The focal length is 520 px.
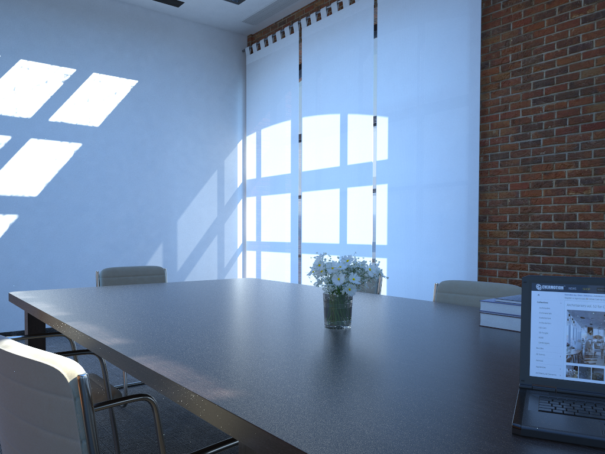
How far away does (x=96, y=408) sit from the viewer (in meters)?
1.66

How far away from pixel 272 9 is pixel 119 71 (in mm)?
2050

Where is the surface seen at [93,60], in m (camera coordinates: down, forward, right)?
(-2.22, 6.21, -2.48)

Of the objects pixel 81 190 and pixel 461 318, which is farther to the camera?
pixel 81 190

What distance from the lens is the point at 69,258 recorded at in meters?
6.10

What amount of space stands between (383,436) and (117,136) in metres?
6.18

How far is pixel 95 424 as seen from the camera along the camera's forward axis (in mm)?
1097

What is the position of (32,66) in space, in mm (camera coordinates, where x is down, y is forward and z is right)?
(-2013, 5812, -3001)

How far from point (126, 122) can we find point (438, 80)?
12.5ft

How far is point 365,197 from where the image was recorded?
557cm

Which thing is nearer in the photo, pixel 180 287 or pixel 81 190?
pixel 180 287

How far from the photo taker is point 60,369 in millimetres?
1096

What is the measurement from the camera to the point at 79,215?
20.2 feet

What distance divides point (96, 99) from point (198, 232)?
6.76 feet

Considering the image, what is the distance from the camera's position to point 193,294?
323 cm

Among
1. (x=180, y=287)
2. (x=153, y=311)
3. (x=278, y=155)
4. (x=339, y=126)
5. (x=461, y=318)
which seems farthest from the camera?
(x=278, y=155)

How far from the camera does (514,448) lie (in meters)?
0.93

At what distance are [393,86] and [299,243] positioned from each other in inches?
112

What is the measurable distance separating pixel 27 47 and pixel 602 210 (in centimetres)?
590

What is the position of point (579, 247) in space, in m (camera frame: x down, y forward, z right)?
(0.00, 3.91, 2.07)

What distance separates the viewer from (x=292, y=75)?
21.5 ft

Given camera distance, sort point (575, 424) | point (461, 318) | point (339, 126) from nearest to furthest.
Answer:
point (575, 424) < point (461, 318) < point (339, 126)

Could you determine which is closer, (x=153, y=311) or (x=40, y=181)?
(x=153, y=311)
